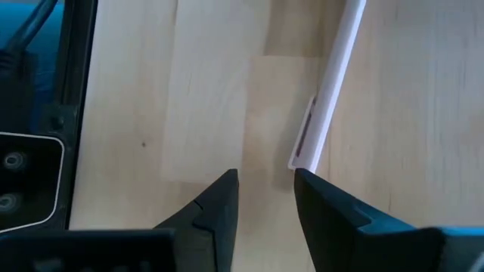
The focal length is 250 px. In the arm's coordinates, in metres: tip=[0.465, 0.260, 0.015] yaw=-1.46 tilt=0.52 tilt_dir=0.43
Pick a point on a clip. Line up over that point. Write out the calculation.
Clip: at (309, 143)
Going straight down, the gripper lands at: (272, 178)
Offset right in the image ≈ 0.019 m
Offset up in the image ≈ 0.017 m
Image right, in the arm's axes = (cos(yaw), sin(yaw)) = (cos(-1.46), sin(-1.46)) = (0.111, -0.994)
Image up, in the arm's axes = (-sin(yaw), cos(yaw)) = (0.994, 0.111)
Move = offset right * image right + offset up * image up = 0.019 * (0.111, -0.994) + 0.017 * (0.994, 0.111) = (0.019, -0.017) m
Goal = tip + move = (0.465, 0.260) + (0.019, -0.017) = (0.484, 0.243) m
Length of the move = sqrt(0.019^2 + (-0.017)^2) = 0.025 m
Lined up to begin with (within 0.02 m)? 0.025 >= 0.02, so no
